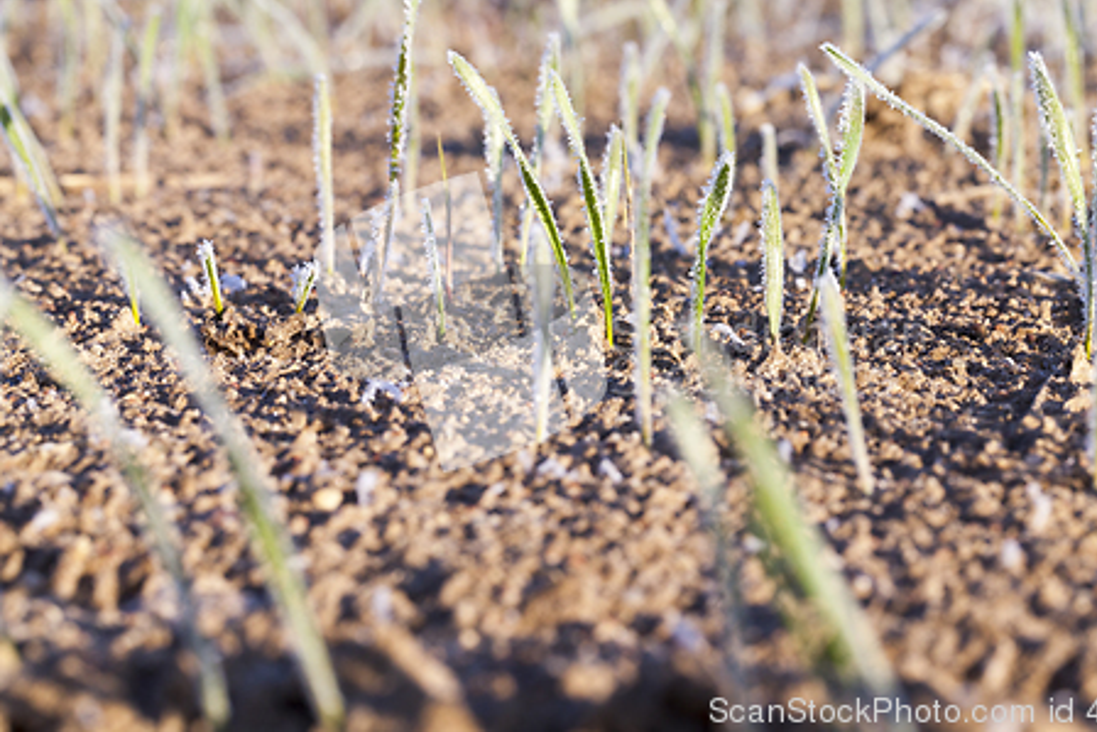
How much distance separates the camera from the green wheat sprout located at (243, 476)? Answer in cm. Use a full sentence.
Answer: The green wheat sprout located at (243, 476) sits 16.9 cm from the camera.
